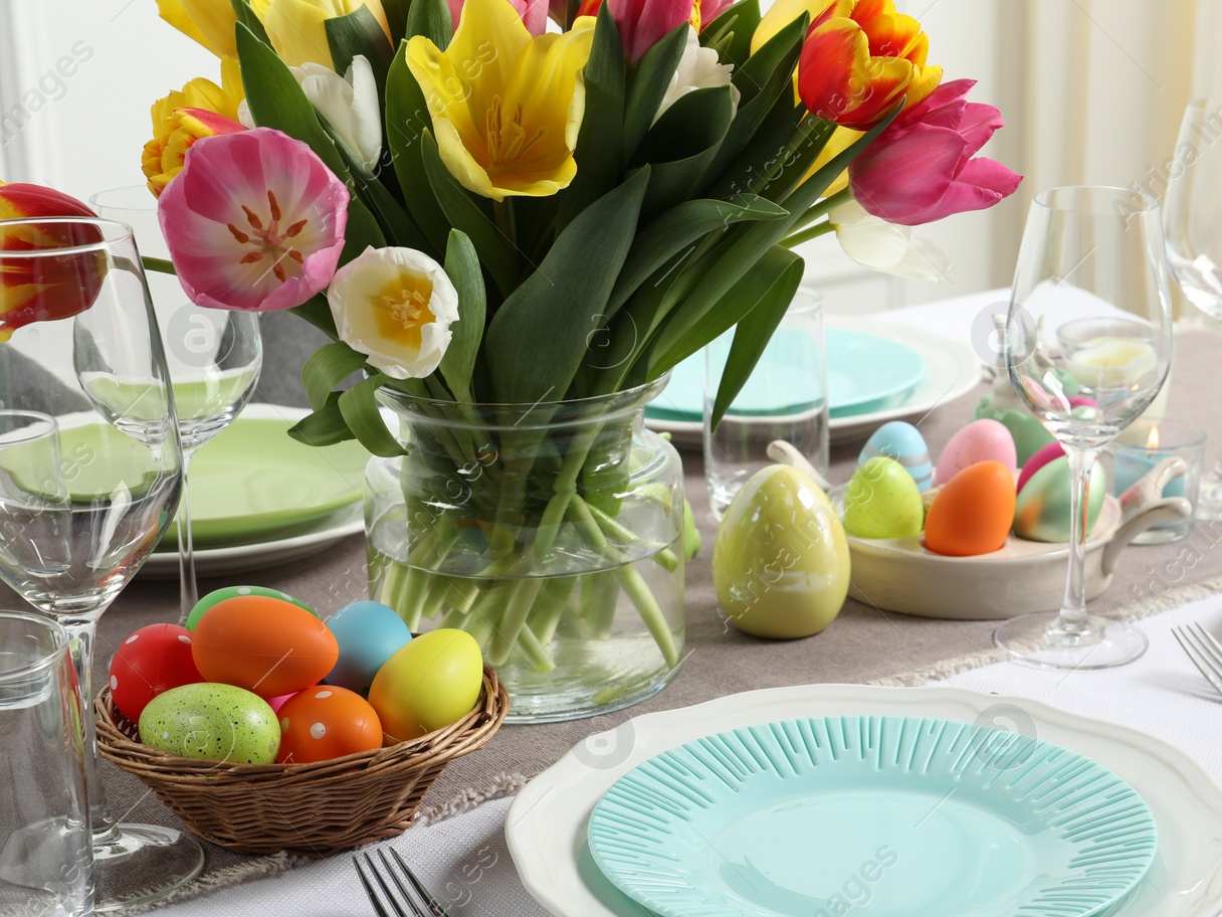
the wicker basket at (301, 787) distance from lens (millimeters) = 873
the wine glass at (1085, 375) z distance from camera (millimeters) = 1016
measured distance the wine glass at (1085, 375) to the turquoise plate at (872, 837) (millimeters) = 245
